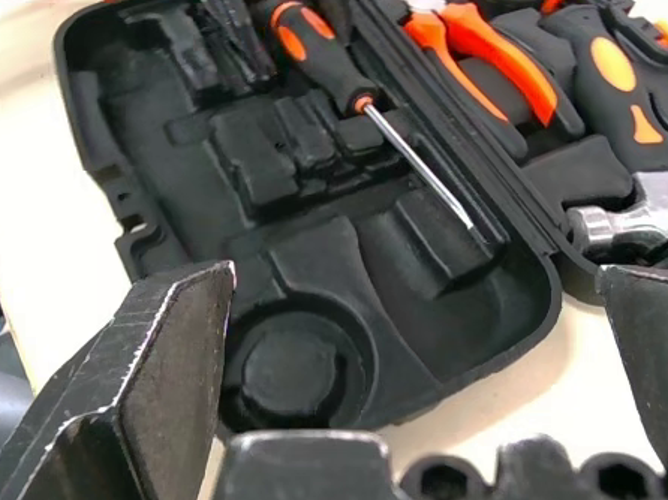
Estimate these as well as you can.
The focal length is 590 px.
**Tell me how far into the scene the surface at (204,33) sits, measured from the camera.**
311 mm.

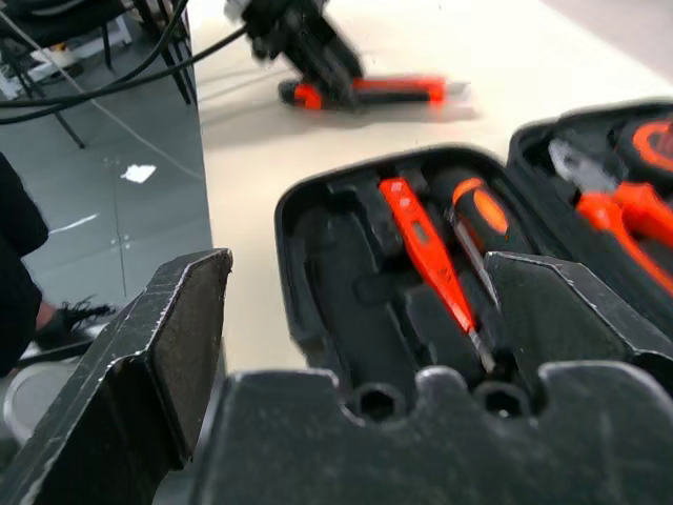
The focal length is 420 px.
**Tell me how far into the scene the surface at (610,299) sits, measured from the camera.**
66 mm.

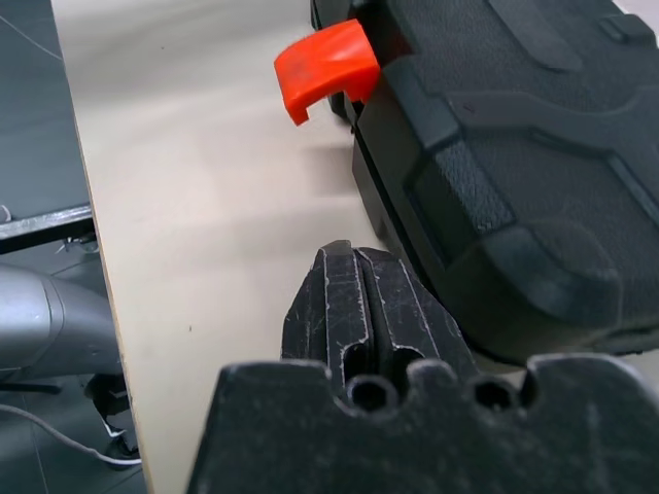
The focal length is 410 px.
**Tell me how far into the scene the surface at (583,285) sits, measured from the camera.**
102 mm.

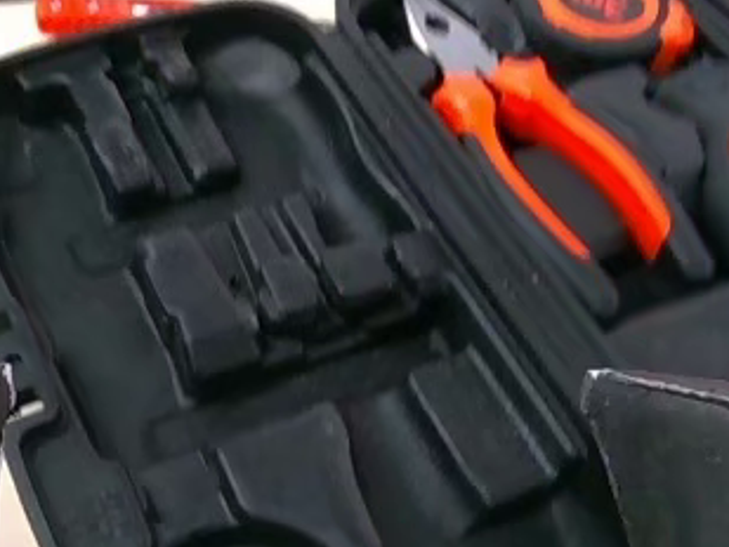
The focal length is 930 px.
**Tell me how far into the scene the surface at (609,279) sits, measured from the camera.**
295 mm.

